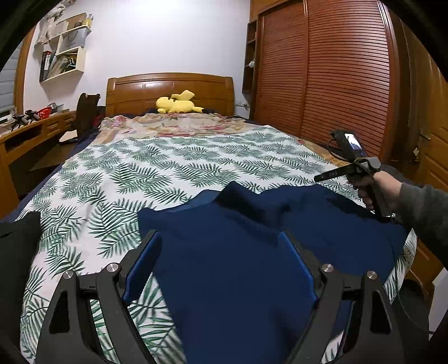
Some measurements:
The yellow plush toy at x=176, y=105 is less than 80 in from camera, true? Reply YES or NO.
Answer: YES
What's the z-distance of the slatted wardrobe at x=321, y=78 from the camera? No need to be exact.
Answer: approximately 33 in
How far back from the lens is the dark blue garment at x=238, y=252? No need to be exact.
Answer: approximately 10 in
Pick the farther one: the spot at pixel x=159, y=189 or the spot at pixel x=111, y=212.
Answer: the spot at pixel x=159, y=189
From where this photo was taken, how far away is the spot at pixel x=347, y=120? No need to be exact.
Answer: approximately 30 in
